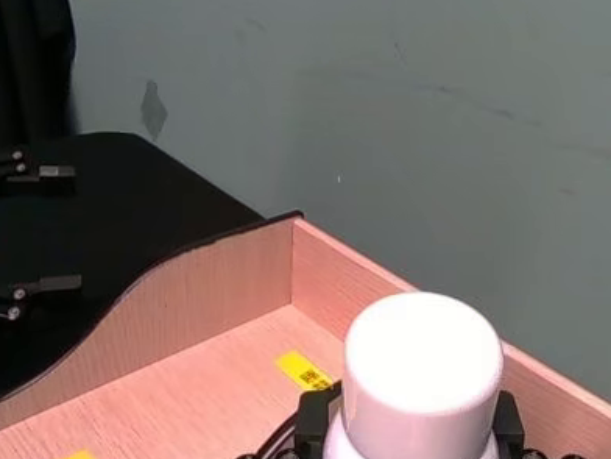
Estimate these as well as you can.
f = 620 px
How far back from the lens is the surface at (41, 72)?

90.0 centimeters

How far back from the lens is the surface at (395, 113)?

45.1 centimeters

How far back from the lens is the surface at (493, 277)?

42.0 centimeters

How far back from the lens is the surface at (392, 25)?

43.0 centimeters

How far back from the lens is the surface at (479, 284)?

43.3 centimeters

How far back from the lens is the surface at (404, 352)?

12.7 centimeters

